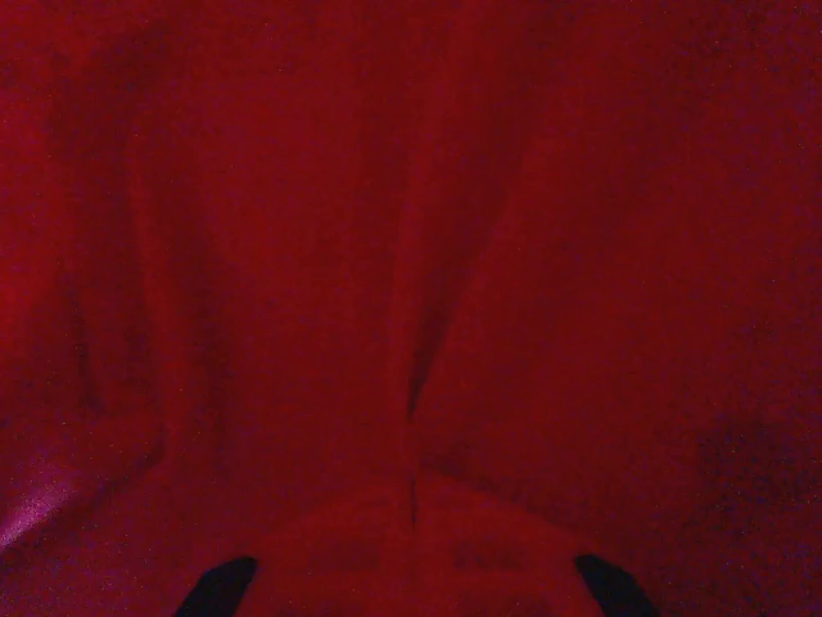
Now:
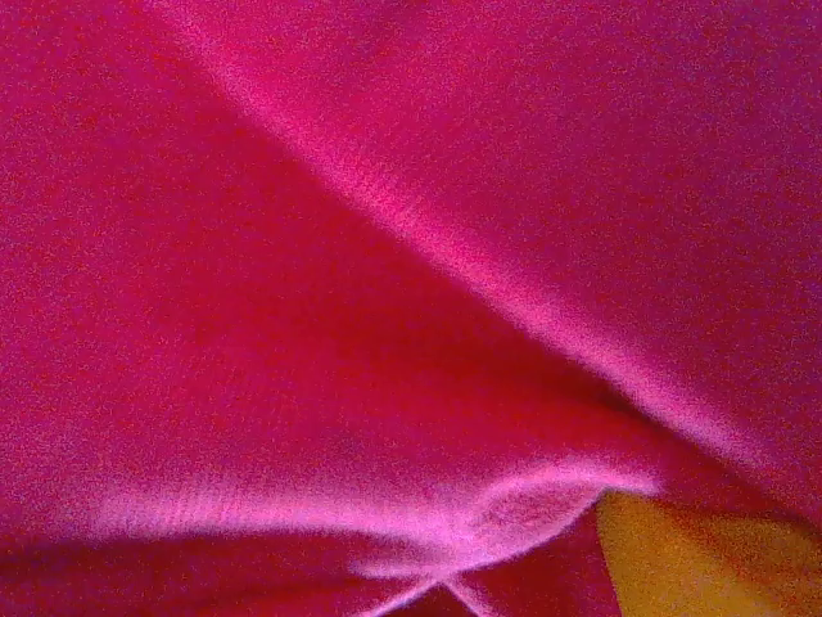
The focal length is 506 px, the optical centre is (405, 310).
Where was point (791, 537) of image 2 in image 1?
on the gripper
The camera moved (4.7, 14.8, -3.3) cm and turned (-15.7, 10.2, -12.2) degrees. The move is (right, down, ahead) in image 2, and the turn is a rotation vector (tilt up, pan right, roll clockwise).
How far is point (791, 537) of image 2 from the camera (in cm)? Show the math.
Same point in image 1: it moves with the camera, so can't triangulate
Estimated depth ~ 6.7 cm
